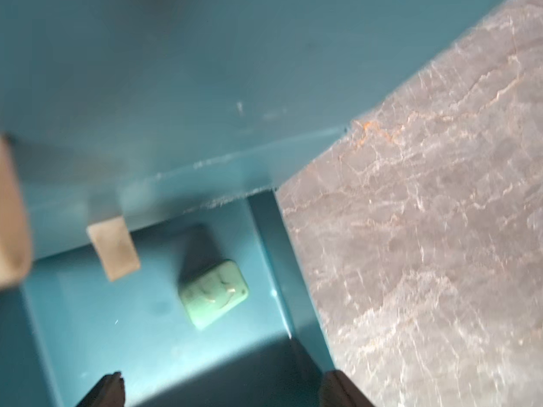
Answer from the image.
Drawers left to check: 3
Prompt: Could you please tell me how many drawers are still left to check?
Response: There are 3 drawers left to check.

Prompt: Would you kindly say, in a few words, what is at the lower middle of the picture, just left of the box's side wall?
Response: A small pale green block

Prompt: Which of these two is further from the camera: the point at column 361, row 309, the point at column 64, row 358?
Response: the point at column 361, row 309

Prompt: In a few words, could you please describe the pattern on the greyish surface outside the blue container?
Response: Pale, branching veins

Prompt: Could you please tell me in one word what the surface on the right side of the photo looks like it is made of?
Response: Marble

Prompt: Which is more close to camera, the point at column 252, row 267 or the spot at column 214, row 293?
Response: the spot at column 214, row 293

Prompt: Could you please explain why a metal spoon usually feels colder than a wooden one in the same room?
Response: Metal conducts heat away from your hand faster than wood does.

